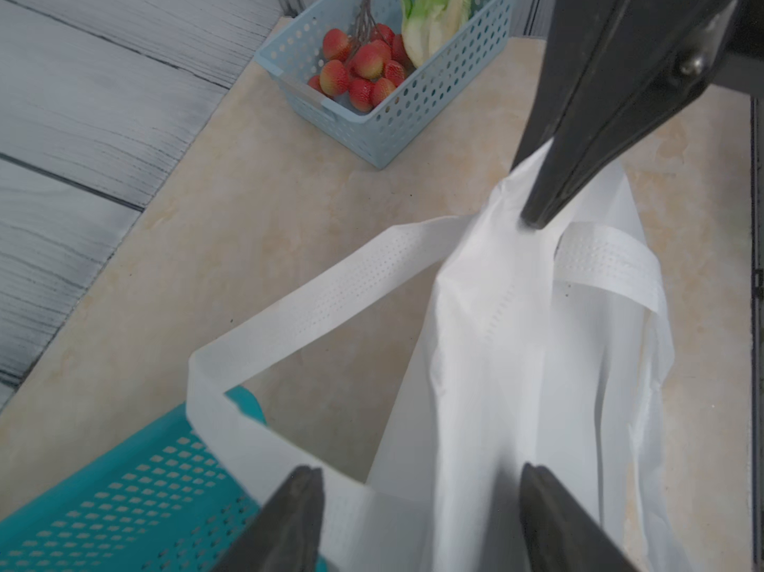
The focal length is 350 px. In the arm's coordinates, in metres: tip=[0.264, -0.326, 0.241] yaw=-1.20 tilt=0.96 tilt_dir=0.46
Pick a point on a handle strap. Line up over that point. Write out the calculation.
Handle strap: at (329, 291)
Going straight down, the gripper lands at: (443, 472)
Offset right in the picture ≈ -0.037 m
Offset up in the picture ≈ 0.065 m
Picture right, in the arm's axes = (cos(yaw), sin(yaw)) = (cos(-1.20), sin(-1.20)) = (0.362, -0.932)
Picture up, in the arm's axes = (-sin(yaw), cos(yaw)) = (0.932, 0.362)
Move = offset right × picture right + offset up × picture up = -0.037 × (0.362, -0.932) + 0.065 × (0.932, 0.362) = (0.047, 0.058) m
Goal = tip + move = (0.264, -0.326) + (0.047, 0.058) = (0.311, -0.268) m
Distance to move = √(0.047² + 0.058²) = 0.075 m
Lined up before the move (within 0.02 m)? 0.075 ≥ 0.02, so no
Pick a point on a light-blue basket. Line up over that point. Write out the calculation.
Light-blue basket: at (406, 116)
Going straight down, the gripper lands at: (443, 472)
Offset right in the picture ≈ -0.024 m
Offset up in the picture ≈ 0.347 m
Picture right, in the arm's axes = (cos(yaw), sin(yaw)) = (cos(-1.20), sin(-1.20)) = (0.362, -0.932)
Picture up, in the arm's axes = (-sin(yaw), cos(yaw)) = (0.932, 0.362)
Move = offset right × picture right + offset up × picture up = -0.024 × (0.362, -0.932) + 0.347 × (0.932, 0.362) = (0.315, 0.148) m
Goal = tip + move = (0.264, -0.326) + (0.315, 0.148) = (0.579, -0.178) m
Distance to move = √(0.315² + 0.148²) = 0.348 m
Lined up before the move (within 0.02 m)? 0.348 ≥ 0.02, so no
